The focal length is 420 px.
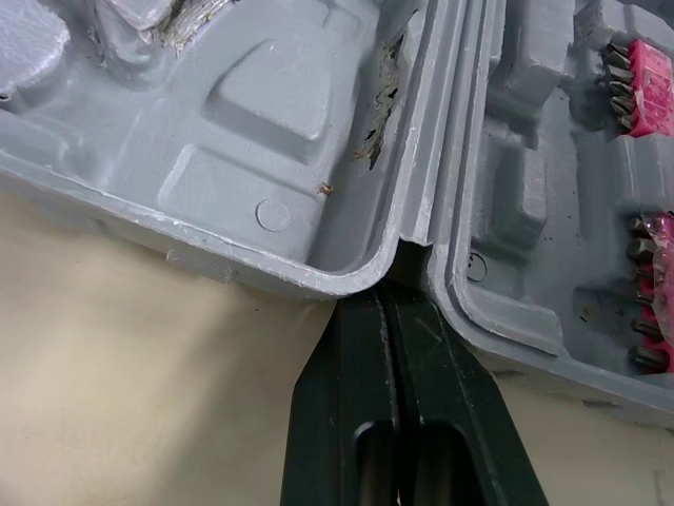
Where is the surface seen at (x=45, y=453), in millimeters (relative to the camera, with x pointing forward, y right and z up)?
(74, -53, -36)

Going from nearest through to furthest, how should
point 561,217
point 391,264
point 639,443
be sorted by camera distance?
1. point 391,264
2. point 639,443
3. point 561,217

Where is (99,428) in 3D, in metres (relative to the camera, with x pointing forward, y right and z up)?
(0.078, -0.045, -0.034)

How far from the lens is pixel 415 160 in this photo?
9.0 cm

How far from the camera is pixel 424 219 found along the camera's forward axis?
0.272 feet

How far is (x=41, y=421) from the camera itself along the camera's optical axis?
0.076 m

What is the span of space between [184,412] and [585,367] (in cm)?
8.1

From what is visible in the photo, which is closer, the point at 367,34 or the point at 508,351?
the point at 508,351

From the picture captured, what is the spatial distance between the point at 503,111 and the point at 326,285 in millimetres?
94

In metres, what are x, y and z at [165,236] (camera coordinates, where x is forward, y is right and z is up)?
(0.077, -0.032, 0.003)

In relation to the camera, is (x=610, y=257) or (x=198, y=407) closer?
(x=198, y=407)

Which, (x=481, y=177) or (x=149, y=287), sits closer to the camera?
(x=149, y=287)

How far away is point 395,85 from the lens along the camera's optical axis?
105mm

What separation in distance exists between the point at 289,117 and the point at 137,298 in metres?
0.055

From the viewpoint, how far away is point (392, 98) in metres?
0.103

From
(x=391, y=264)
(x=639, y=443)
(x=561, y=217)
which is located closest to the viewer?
(x=391, y=264)

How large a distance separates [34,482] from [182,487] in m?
0.025

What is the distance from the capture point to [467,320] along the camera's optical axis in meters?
0.078

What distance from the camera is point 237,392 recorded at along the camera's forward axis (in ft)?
0.283

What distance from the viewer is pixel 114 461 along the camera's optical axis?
7.6 cm

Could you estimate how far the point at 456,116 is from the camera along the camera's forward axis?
97mm

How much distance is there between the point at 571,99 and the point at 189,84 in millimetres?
125

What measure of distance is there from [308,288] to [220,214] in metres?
0.031
